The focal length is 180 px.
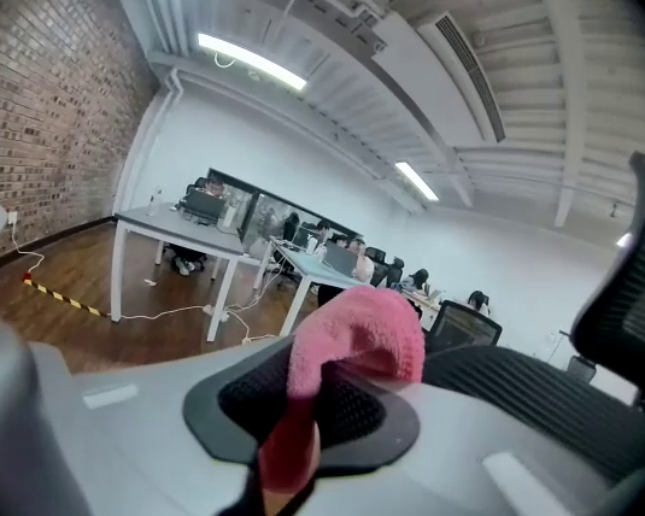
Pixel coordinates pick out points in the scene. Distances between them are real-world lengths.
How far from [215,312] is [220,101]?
10.369 ft

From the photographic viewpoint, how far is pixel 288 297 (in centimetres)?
255.7

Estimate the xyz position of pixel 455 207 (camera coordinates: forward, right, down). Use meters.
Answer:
(3.303, 2.759, -1.002)

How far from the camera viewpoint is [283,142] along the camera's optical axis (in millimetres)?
2829

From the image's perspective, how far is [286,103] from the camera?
2091 mm

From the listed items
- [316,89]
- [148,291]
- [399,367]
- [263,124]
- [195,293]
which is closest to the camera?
[399,367]

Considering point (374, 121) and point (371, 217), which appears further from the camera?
point (371, 217)

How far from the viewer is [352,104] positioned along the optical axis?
2171 millimetres

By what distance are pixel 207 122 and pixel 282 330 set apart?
3163 mm

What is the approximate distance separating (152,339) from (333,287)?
5.319 ft

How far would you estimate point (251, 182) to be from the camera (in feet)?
9.26

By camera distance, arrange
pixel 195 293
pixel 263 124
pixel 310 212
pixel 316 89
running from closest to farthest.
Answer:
1. pixel 195 293
2. pixel 316 89
3. pixel 263 124
4. pixel 310 212

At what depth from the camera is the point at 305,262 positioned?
156.8 cm

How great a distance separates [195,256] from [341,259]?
1.75 m

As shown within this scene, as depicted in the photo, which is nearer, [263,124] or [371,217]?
[263,124]

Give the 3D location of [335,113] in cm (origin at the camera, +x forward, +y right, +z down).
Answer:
(254.1, 26.3, -237.6)

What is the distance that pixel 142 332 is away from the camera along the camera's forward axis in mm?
843

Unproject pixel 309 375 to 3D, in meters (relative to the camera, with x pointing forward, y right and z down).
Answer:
(0.087, -0.006, 0.062)

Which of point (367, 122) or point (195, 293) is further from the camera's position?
point (367, 122)

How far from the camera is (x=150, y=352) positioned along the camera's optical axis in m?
0.76

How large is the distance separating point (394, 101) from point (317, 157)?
1938 mm

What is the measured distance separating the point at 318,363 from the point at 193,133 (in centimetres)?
341.4

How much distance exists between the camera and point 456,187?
2.65 metres
